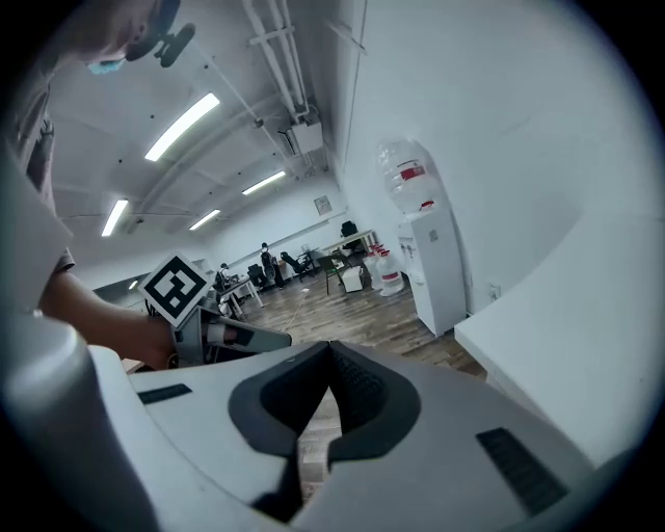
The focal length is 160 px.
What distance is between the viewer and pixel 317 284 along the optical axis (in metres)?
3.931

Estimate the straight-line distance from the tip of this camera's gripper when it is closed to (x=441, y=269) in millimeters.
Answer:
1065

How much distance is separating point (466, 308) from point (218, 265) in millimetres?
7213

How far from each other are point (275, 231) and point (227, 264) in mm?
2456

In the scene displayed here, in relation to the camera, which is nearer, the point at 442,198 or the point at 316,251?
the point at 442,198

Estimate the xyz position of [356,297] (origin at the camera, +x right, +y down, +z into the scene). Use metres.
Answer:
(0.411, 0.546, 2.273)

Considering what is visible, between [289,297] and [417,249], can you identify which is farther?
[289,297]

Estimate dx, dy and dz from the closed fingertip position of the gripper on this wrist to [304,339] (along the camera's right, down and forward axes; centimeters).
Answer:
(-27.3, 85.8, 159.8)

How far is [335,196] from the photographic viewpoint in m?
5.371

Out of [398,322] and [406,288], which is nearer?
[398,322]

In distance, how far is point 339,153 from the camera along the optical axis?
3018mm

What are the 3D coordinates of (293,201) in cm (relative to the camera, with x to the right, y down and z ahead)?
(-126.2, -212.7, 532.1)

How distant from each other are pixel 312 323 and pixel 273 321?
96.5 centimetres

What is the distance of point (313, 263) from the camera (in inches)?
217.04

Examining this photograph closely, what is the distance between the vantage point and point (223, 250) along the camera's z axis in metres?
5.520

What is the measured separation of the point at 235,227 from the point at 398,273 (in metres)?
5.823

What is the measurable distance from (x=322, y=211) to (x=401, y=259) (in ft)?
13.065

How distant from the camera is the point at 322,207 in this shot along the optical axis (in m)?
5.428

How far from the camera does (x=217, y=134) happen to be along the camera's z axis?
2202 mm

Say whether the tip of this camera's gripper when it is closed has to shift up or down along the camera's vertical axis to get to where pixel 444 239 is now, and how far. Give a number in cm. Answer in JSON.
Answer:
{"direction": "up", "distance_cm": 18.7}

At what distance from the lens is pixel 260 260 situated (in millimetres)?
5630

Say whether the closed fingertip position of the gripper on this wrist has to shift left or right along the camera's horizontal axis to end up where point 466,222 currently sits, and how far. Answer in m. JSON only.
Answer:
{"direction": "right", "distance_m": 0.800}

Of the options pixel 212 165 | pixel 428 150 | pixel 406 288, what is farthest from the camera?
pixel 212 165

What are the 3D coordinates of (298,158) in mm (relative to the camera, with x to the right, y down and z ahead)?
(-889, -3008, 4104)

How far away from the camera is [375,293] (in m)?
2.153

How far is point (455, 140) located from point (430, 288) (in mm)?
861

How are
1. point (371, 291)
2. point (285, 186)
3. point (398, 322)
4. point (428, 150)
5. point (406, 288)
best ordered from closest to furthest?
point (428, 150)
point (398, 322)
point (406, 288)
point (371, 291)
point (285, 186)
